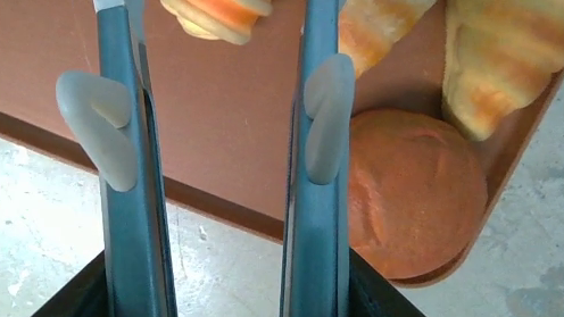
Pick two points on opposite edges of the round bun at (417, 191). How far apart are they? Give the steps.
Real span: about 8.6 cm
Edges: (417, 114), (417, 276)
Span in pixels = 276 - 114 = 162 px
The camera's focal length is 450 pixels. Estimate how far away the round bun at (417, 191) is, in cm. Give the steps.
Distance from the camera = focal length * real span / span in pixels = 450 * 8.6 / 162 = 23.9 cm
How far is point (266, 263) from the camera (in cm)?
27.6
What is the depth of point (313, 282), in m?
0.072
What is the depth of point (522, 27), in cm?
21.0
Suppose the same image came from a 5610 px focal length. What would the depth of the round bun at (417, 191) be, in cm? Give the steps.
Distance from the camera = focal length * real span / span in pixels = 5610 * 8.6 / 162 = 297.8 cm
